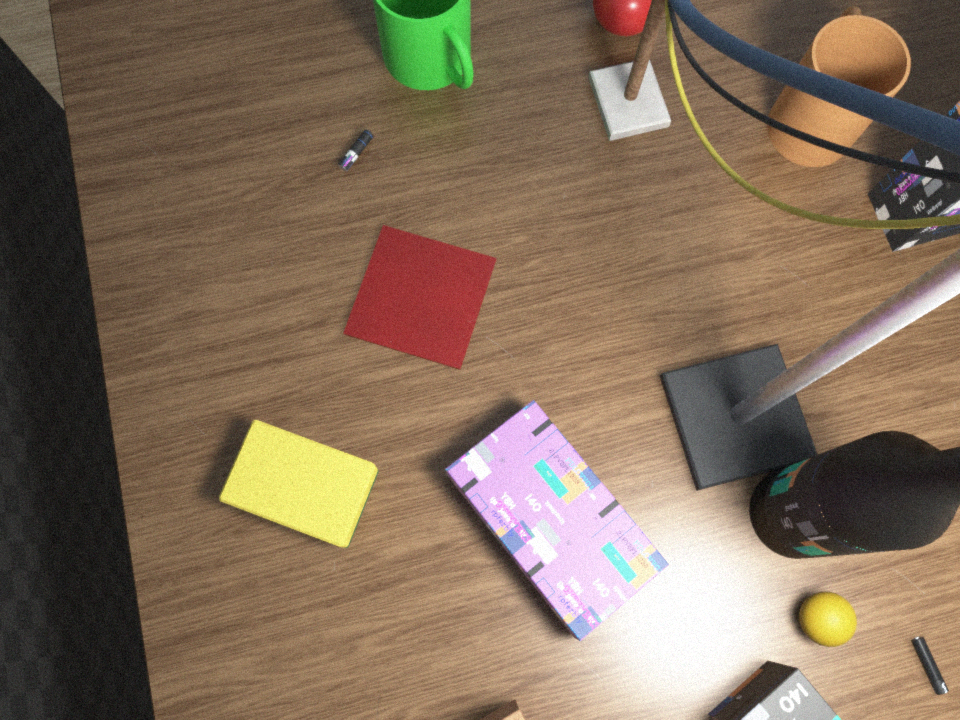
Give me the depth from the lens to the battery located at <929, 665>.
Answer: The depth is 68.9 cm.
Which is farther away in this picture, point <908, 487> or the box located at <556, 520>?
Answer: The box located at <556, 520> is further away.
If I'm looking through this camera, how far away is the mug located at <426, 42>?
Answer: Roughly 75.9 cm.
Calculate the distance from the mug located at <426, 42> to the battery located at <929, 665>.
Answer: 67.1 cm or so.
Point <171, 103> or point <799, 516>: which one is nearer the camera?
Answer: I'd say point <799, 516>.
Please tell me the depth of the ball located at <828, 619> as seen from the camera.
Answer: 66.7 cm or so.
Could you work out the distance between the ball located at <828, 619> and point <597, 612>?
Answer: Roughly 18.0 cm.
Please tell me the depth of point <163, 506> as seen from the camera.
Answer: Estimated at 72.9 cm.
